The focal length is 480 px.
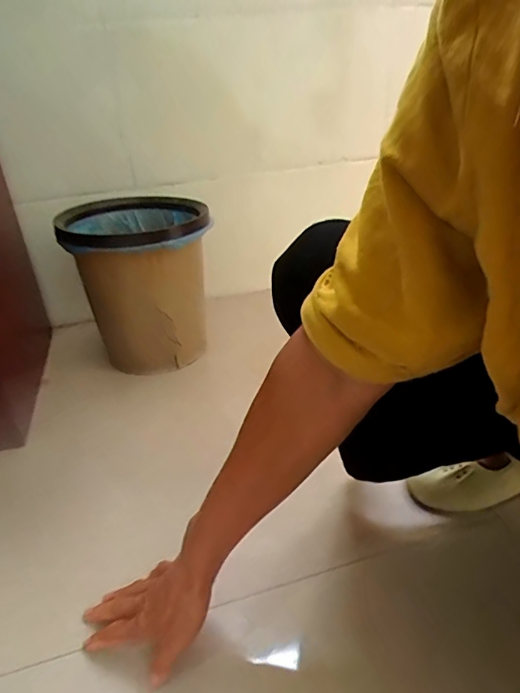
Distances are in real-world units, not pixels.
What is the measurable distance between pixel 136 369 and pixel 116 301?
14.5cm

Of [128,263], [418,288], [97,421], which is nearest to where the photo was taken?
[418,288]

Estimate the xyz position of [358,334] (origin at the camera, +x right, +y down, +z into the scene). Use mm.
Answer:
(59, -7, 286)

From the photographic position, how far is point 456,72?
199mm

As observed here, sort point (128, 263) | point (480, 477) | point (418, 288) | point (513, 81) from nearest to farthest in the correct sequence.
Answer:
point (513, 81) < point (418, 288) < point (480, 477) < point (128, 263)

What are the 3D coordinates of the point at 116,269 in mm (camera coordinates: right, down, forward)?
(-236, -126, 790)

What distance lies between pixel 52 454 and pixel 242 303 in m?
0.582

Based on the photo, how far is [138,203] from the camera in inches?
40.39

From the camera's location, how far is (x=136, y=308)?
83.7 cm

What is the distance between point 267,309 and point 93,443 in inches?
20.98

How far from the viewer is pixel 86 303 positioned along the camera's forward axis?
1.116 m

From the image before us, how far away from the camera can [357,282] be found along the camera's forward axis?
284 millimetres

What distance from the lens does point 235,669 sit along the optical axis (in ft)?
1.427

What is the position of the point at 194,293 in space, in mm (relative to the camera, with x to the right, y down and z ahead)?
(-122, -98, 901)

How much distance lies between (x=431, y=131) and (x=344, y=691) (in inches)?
17.34

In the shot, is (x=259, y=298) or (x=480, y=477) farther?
(x=259, y=298)

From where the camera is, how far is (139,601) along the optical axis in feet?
1.500

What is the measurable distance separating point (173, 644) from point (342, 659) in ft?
0.501

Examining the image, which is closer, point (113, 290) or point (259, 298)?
point (113, 290)

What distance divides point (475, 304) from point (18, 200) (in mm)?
1051

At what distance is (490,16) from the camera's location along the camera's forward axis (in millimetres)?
191

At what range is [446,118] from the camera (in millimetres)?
216

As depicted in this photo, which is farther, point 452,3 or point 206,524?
point 206,524
